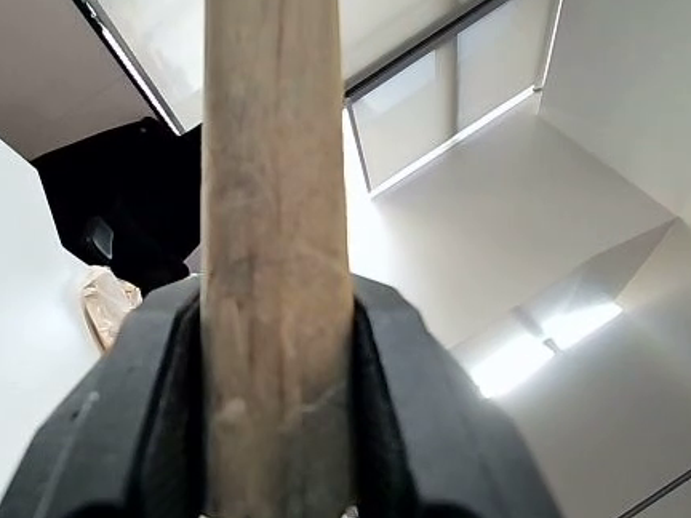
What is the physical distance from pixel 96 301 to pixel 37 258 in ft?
0.319

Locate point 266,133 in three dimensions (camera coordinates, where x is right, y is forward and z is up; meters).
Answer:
(-0.013, 0.079, 0.021)

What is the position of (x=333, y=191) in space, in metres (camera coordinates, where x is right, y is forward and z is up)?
(-0.002, 0.079, 0.011)

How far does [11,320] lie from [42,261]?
0.517ft

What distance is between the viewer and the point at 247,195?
0.077m

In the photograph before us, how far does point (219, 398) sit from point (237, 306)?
0.046 ft

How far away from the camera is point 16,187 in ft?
2.189

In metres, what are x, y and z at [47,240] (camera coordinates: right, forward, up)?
(-0.431, 0.663, 0.027)

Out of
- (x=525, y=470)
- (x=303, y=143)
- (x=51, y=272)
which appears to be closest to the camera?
(x=525, y=470)

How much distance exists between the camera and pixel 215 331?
73mm

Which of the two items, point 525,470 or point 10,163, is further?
point 10,163

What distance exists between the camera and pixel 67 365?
0.538m

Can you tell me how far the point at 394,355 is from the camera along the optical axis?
6.7cm

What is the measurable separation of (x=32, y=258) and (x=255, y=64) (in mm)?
650

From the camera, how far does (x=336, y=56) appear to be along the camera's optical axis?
0.084m

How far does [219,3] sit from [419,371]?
72 mm

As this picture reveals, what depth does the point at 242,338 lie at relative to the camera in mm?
72

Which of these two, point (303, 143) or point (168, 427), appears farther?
point (303, 143)

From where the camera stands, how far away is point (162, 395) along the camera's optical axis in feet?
0.195

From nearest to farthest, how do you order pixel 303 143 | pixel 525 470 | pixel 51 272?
1. pixel 525 470
2. pixel 303 143
3. pixel 51 272

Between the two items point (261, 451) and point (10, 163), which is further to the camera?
point (10, 163)

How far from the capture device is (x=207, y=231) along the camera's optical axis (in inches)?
3.05
